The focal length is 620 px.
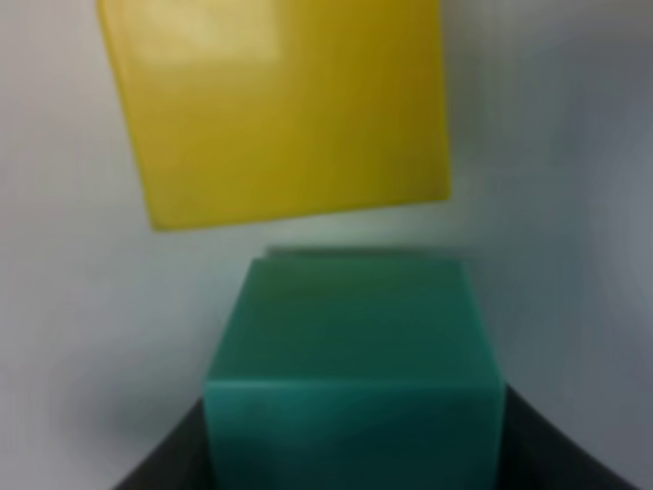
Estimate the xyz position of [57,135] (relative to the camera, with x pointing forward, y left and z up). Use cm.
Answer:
(11.5, 5.0, 2.0)

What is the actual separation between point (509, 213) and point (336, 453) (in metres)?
0.06

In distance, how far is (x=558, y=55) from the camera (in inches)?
4.39

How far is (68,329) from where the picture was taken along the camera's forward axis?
12.9 cm

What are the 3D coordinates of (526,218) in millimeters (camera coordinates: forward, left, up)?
(123, -39, 5)

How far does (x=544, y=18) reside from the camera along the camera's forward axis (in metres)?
0.11

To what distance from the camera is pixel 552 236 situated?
124 millimetres

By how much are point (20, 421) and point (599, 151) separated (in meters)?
0.13

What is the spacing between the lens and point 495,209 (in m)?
0.12

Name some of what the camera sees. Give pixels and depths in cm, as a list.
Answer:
- teal cube [352,357]: 8.9 cm

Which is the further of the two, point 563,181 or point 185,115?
point 563,181

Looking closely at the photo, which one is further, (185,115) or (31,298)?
(31,298)

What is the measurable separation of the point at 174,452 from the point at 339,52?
2.51 inches

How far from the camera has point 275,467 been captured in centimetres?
9.1

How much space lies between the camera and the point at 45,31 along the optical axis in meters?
0.11

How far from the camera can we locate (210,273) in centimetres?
12.6
